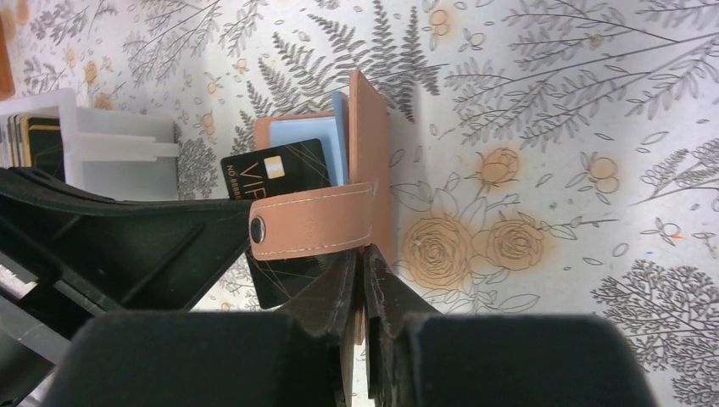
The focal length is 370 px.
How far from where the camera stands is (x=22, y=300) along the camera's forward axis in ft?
0.46

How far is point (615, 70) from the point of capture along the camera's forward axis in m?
0.16

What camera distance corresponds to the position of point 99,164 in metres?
0.24

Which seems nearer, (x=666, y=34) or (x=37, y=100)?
(x=666, y=34)

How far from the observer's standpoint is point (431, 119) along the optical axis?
197mm

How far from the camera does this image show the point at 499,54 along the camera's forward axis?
0.584ft

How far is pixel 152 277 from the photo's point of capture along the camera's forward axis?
169mm

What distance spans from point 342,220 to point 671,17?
0.16 m

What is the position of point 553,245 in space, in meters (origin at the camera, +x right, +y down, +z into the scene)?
(0.092, 0.018, 0.176)

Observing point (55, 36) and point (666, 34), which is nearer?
point (666, 34)

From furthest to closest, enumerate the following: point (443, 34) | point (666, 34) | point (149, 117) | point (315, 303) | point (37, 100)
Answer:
point (149, 117)
point (37, 100)
point (443, 34)
point (666, 34)
point (315, 303)

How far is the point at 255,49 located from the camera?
9.73 inches

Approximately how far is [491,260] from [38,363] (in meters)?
0.21

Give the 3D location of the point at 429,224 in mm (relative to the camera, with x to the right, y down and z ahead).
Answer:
(37, 9, 204)

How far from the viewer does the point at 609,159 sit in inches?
6.38

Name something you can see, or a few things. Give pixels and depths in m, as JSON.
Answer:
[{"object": "black credit card", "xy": [275, 170], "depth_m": 0.192}]

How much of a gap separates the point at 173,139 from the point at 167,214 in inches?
5.77

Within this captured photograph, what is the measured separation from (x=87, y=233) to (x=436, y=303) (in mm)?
175
